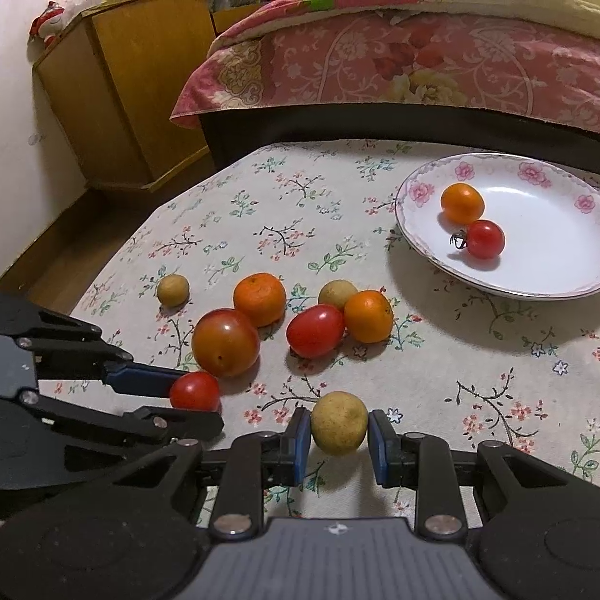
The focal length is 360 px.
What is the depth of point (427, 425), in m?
0.18
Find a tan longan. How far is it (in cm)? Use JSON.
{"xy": [339, 422], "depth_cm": 13.6}
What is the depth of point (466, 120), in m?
0.32
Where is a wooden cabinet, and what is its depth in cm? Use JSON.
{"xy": [117, 97], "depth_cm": 56.6}
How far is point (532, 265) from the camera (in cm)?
22.4
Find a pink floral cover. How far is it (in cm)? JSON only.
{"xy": [453, 62], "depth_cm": 28.1}
